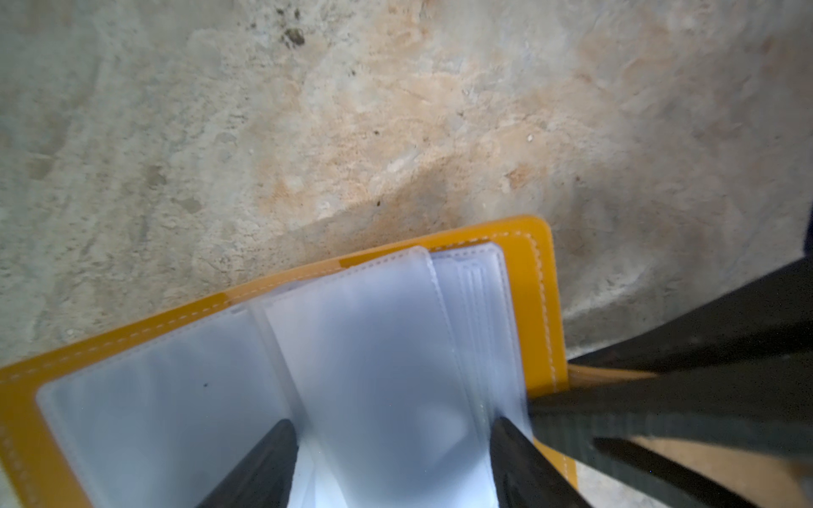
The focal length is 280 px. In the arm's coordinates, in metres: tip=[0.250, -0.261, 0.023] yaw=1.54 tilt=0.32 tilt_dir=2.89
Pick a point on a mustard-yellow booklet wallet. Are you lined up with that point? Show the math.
Mustard-yellow booklet wallet: pixel (427, 305)
Going straight down, the gripper lands at: (392, 405)
Offset right in the image ≈ 0.011 m
Offset up in the image ≈ 0.039 m
Image right, in the arm's axes = (cos(yaw), sin(yaw)) = (cos(1.54), sin(1.54)) = (0.031, 1.000)
Image up, in the arm's axes = (-sin(yaw), cos(yaw)) = (-1.000, 0.031)
Move = offset right · image right + offset up · image up = 0.011 · (0.031, 1.000) + 0.039 · (-1.000, 0.031) = (-0.039, 0.012) m
Target = tip + move = (0.250, -0.261) + (-0.039, 0.012) = (0.211, -0.249) m
Length of the move = √((-0.039)² + 0.012²) = 0.041 m
Lined up (within 0.02 m)? 0.041 ≥ 0.02, so no
